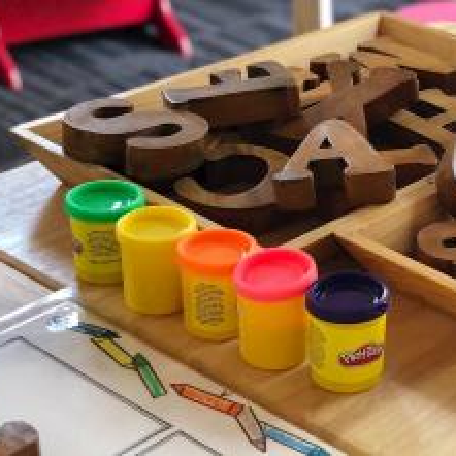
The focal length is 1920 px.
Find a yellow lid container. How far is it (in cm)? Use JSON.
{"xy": [153, 256], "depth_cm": 121.3}
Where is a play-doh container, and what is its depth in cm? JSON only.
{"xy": [273, 306], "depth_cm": 117.1}
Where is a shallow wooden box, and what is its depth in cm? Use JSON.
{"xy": [289, 54], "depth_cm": 156.4}
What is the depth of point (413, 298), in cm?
126.7
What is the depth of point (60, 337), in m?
1.21
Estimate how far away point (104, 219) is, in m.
1.24
